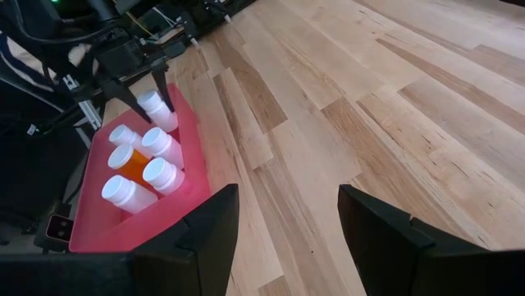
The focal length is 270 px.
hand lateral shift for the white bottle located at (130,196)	left 200 mm
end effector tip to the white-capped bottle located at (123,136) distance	405 mm
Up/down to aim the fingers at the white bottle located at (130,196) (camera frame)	down
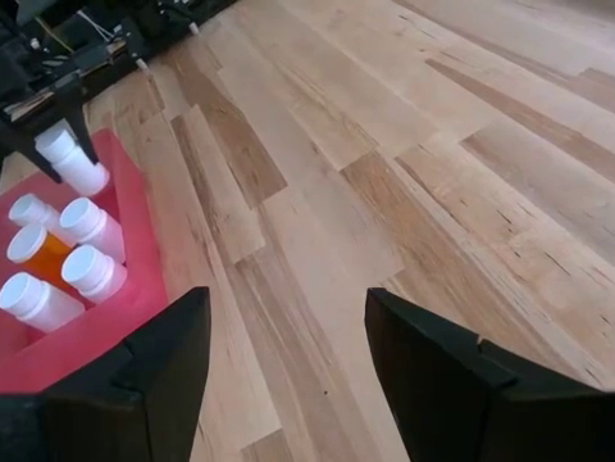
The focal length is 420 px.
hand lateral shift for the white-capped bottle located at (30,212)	left 242 mm
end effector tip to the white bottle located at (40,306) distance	332 mm
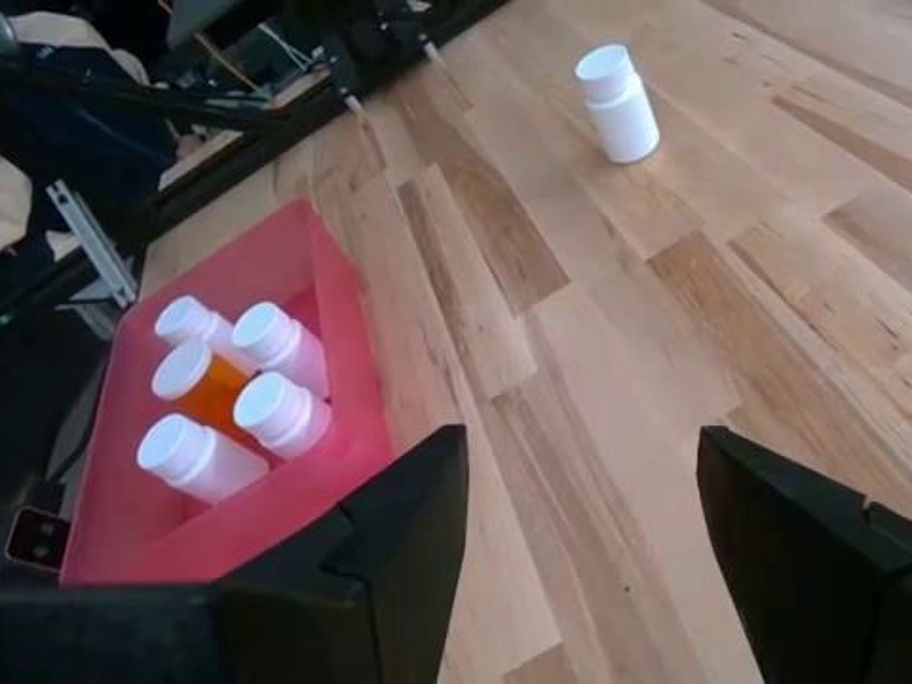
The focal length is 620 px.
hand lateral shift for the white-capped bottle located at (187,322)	left 249 mm
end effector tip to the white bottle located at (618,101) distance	346 mm
